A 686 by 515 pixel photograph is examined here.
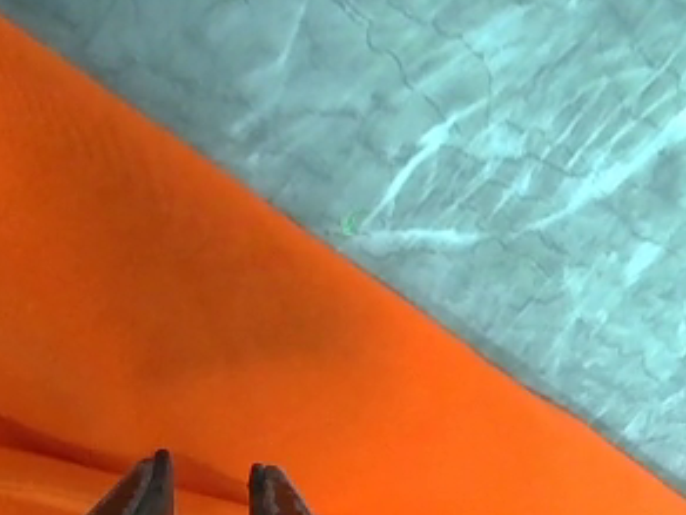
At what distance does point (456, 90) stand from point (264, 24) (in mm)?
41

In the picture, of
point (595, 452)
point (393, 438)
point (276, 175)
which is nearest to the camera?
point (276, 175)

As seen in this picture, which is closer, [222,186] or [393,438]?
[222,186]

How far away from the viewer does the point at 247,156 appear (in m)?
0.162

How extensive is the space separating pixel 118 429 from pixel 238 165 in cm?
5.4

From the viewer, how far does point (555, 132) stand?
0.625ft

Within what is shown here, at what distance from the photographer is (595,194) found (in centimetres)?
20.4

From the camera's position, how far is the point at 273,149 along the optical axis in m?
0.164

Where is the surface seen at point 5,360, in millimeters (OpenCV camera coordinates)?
(-58, 17, 152)

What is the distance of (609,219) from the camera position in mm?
209

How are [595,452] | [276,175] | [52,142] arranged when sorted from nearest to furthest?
[52,142] < [276,175] < [595,452]

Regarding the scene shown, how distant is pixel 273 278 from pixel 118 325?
3.0cm

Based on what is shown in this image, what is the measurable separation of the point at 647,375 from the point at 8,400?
0.162m

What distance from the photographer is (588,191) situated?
20.3 centimetres

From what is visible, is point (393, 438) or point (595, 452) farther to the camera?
point (595, 452)

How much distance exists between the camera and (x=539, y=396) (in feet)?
0.721

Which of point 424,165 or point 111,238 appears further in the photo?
point 424,165

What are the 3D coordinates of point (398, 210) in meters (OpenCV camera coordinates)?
(0.010, -0.009, 0.182)

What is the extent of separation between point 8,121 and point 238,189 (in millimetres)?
41

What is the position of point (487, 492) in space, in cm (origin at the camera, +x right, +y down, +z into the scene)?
(3.5, 5.7, 22.2)

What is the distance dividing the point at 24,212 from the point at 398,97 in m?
0.069

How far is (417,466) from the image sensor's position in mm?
206

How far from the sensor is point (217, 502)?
0.189 meters
